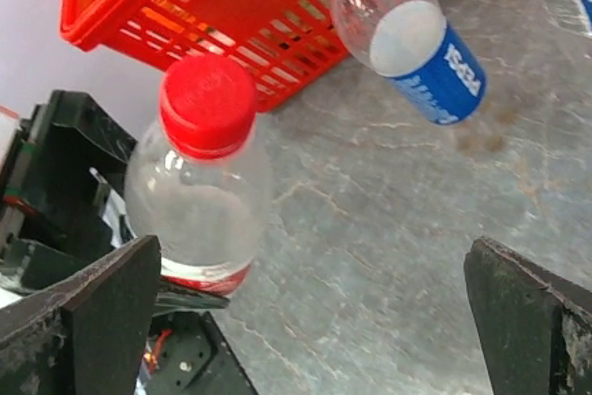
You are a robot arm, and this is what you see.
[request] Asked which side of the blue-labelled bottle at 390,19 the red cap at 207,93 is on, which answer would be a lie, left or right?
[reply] right
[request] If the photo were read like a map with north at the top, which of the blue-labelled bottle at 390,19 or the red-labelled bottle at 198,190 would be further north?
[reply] the blue-labelled bottle
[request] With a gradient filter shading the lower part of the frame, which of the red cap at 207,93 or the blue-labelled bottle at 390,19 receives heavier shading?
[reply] the red cap
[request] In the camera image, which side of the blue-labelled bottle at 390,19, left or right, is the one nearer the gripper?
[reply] left
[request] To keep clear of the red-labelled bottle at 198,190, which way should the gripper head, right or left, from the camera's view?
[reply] right
